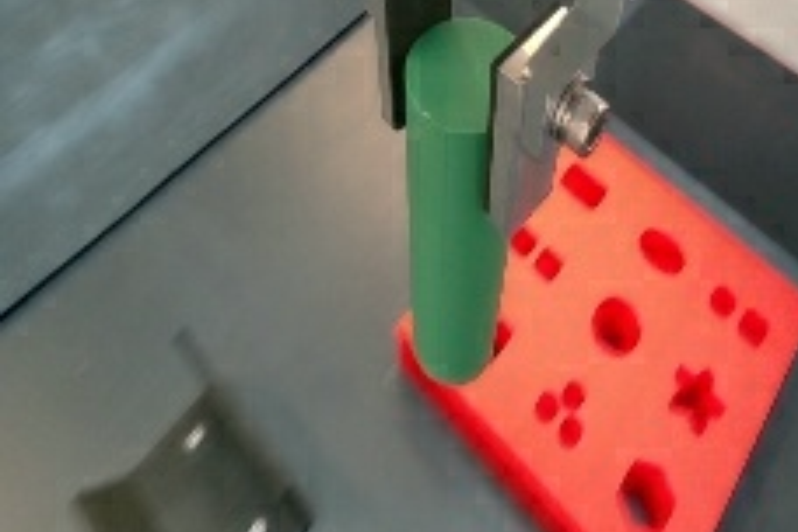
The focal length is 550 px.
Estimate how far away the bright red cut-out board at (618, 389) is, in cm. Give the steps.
Real size ≈ 23.8 cm
Edge pixels: (516, 494), (751, 254)
Size in pixels = √((751 − 516)² + (494 − 254)²) = 336 px
Distance from the camera = focal length × real size / size in pixels = 550 × 23.8 / 336 = 39.0 cm
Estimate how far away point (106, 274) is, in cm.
48.2
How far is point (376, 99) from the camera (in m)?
0.573
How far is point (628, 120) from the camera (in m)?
0.553
